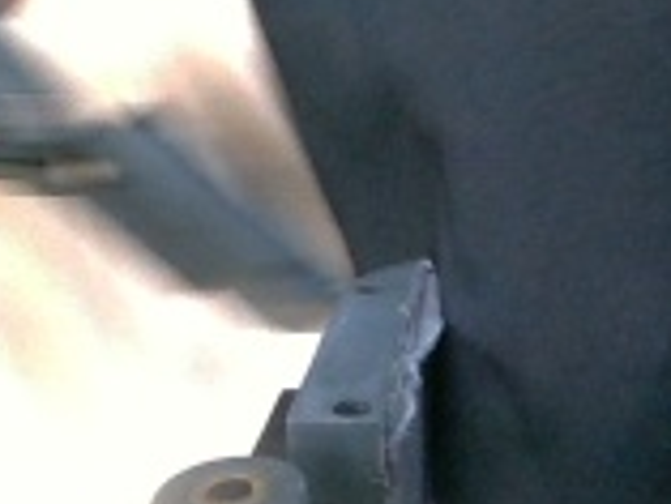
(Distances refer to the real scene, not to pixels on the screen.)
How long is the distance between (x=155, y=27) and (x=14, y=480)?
123 mm

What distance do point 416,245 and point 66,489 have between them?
90 mm

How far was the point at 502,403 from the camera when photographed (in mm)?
108

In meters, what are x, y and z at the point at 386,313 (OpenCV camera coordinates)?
(0.005, 0.006, 0.091)

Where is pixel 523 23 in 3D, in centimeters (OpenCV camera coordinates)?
(2.9, -3.5, 14.0)

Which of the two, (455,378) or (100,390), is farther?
(100,390)

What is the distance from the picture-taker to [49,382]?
0.202m

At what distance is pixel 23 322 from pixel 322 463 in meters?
0.155

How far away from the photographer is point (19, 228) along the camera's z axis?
0.760 ft

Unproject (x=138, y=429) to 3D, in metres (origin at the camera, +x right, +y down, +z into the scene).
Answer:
(-0.037, 0.034, 0.188)

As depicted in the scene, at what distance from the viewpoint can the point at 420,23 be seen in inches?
5.63

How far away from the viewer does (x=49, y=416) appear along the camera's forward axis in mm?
198

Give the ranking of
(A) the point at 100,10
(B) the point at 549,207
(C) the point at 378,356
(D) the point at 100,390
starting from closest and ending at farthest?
(C) the point at 378,356 → (B) the point at 549,207 → (D) the point at 100,390 → (A) the point at 100,10

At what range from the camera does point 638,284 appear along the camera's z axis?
119 millimetres

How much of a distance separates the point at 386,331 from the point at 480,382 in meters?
0.026

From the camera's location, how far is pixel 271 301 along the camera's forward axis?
130 mm

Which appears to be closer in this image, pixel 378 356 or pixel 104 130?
pixel 378 356

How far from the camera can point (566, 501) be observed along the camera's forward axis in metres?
0.102

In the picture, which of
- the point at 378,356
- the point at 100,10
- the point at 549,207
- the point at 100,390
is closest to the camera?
the point at 378,356

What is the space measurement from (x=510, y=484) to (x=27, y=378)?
0.131 meters

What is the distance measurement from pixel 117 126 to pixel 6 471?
0.313 feet

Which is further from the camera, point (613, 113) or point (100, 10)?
point (100, 10)

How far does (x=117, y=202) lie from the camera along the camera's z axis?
0.426 ft
